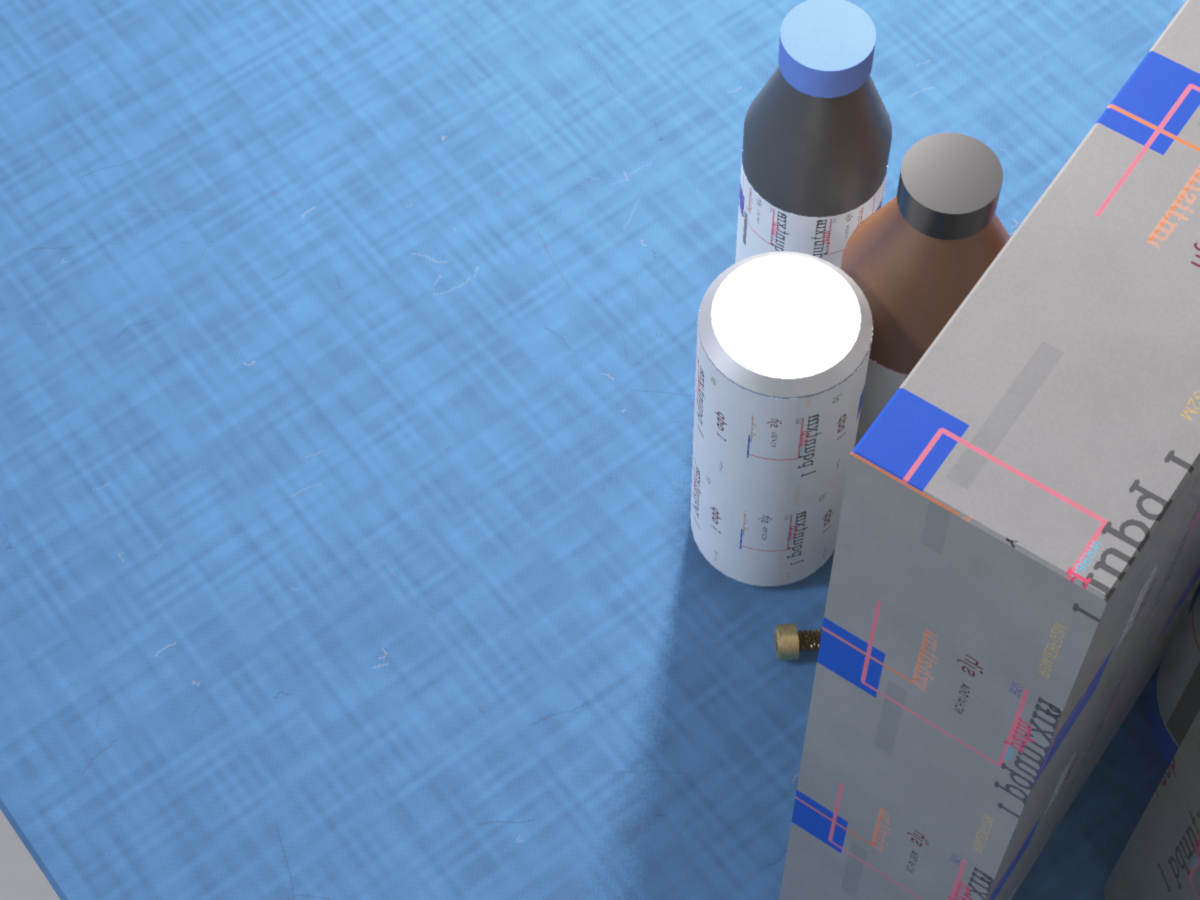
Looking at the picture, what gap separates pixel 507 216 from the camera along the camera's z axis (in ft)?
2.793

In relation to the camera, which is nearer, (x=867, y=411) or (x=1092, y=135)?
(x=1092, y=135)

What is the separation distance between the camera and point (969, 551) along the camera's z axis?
1.504 feet

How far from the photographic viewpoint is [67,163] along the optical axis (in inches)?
34.19

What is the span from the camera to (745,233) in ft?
2.515

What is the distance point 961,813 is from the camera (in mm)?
563

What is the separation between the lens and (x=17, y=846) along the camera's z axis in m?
1.618

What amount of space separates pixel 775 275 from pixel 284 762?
0.234 metres

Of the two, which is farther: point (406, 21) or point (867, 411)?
point (406, 21)

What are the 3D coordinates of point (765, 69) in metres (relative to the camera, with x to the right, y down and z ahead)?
(0.067, -0.153, 0.886)

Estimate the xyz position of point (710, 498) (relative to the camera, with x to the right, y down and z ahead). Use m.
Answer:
(0.037, 0.016, 0.731)

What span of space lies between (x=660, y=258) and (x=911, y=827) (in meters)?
0.310

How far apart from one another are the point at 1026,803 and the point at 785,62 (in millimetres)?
263

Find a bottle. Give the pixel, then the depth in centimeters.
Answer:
[814,138], 70.8 centimeters

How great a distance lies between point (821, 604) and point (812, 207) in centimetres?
13.9

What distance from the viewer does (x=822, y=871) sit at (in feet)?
2.162

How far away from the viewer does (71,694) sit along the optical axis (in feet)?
2.472

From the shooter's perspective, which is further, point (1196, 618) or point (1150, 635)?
point (1196, 618)
